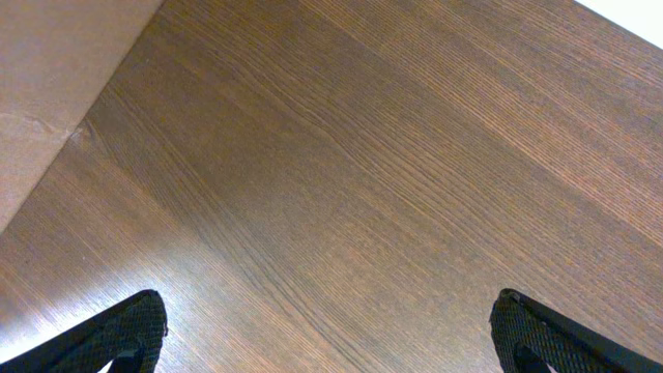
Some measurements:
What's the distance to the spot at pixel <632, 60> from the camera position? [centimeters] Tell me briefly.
31.4 cm.
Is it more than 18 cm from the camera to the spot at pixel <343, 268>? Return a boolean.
true
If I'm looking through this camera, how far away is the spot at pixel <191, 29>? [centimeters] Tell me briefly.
Depth: 39.7 cm.
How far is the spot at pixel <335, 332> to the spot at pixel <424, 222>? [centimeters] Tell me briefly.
Estimated: 14.5 cm.
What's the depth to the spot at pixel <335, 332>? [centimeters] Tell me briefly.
The depth is 34.5 cm.
